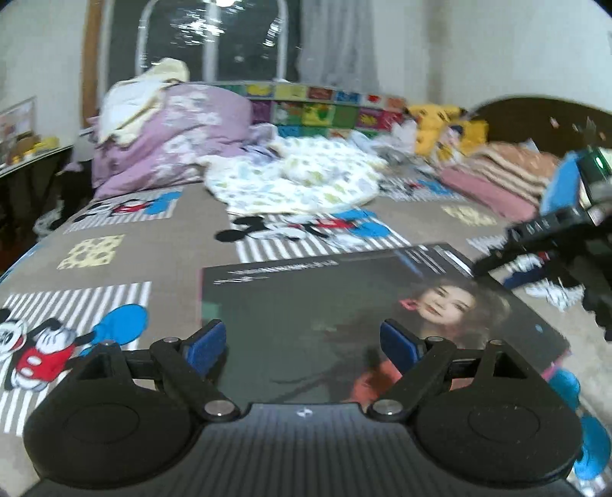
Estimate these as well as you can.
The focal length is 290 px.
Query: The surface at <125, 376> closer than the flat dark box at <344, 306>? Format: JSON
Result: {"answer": true}
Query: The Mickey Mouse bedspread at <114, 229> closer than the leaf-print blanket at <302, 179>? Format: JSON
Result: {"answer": true}
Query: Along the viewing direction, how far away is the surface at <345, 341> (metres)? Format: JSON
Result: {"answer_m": 0.181}
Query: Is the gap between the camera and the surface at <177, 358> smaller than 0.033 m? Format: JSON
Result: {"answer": false}
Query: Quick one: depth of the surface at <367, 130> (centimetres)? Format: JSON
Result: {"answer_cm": 167.7}
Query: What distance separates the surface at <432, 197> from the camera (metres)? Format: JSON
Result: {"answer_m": 0.906}
